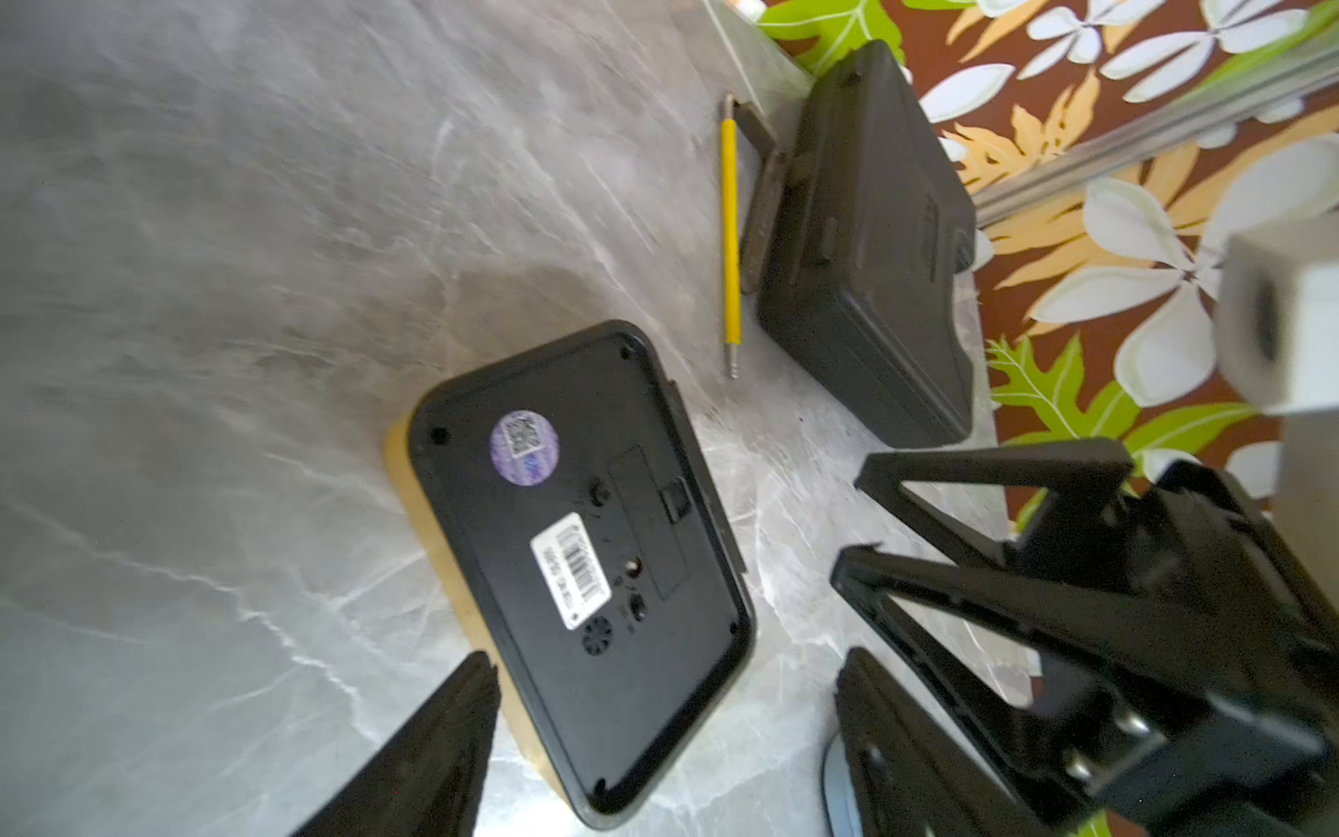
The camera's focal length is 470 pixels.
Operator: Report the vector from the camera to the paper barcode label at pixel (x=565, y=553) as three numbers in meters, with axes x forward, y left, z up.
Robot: (0.159, 0.034, -0.044)
